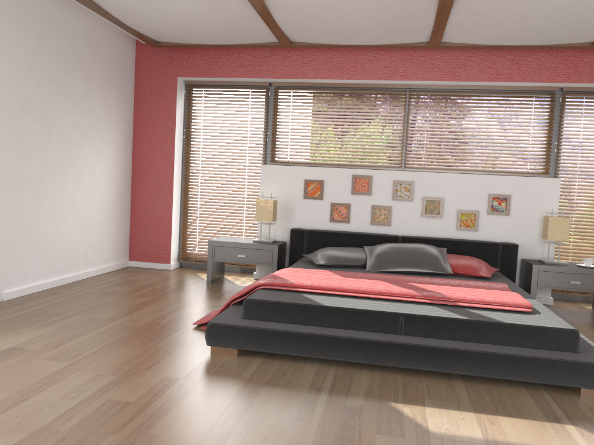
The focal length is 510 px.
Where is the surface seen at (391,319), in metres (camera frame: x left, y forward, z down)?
(-0.53, 2.89, 0.55)

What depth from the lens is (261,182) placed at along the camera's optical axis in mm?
5342

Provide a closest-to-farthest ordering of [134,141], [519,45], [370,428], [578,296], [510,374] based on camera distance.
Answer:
[370,428], [510,374], [519,45], [578,296], [134,141]

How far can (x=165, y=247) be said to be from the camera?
5.69 metres

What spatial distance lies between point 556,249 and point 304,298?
329 centimetres

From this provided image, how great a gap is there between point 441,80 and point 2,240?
4.12 m

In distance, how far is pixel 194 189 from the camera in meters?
5.84

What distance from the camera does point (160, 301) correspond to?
4.17 meters

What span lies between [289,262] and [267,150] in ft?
4.30

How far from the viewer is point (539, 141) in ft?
16.7

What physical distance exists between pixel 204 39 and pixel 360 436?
402cm

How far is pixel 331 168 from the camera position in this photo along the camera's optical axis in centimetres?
520

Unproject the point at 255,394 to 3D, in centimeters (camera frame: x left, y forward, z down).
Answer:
(19, 242, 81)

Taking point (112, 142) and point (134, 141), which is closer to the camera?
point (112, 142)

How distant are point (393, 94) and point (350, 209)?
129 cm

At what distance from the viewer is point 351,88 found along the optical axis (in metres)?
5.43

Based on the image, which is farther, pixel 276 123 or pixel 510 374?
pixel 276 123

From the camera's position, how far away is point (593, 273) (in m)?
4.40

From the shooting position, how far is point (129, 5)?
411cm

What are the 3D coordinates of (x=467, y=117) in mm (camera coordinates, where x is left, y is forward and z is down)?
(-1720, 5198, -1064)

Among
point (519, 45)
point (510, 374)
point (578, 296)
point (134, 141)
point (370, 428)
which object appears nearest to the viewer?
point (370, 428)

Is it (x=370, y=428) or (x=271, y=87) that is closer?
(x=370, y=428)

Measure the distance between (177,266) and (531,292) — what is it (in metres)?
3.65
